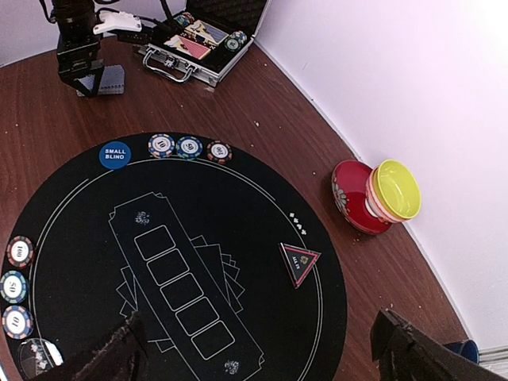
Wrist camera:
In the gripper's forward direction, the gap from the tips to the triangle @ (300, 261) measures 24.0 centimeters.
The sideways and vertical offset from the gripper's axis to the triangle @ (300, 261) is 5.8 centimeters right and 16.1 centimeters down.
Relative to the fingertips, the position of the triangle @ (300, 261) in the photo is higher.
